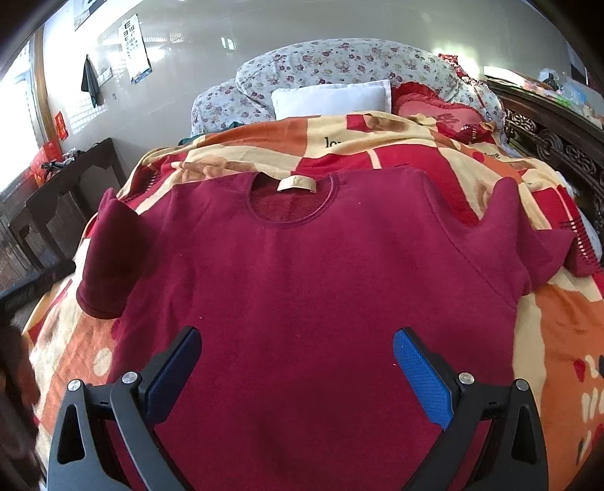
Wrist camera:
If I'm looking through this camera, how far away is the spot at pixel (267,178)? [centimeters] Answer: Maybe 29 centimeters.
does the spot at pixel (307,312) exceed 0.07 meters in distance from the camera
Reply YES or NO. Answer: YES
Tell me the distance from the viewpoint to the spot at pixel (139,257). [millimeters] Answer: Estimated at 227 millimeters.
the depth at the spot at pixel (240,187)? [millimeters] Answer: Maybe 273 millimeters.
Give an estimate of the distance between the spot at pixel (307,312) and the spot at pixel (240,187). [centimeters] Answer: I get 18 centimeters.
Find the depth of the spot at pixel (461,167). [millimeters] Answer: About 292 millimeters.
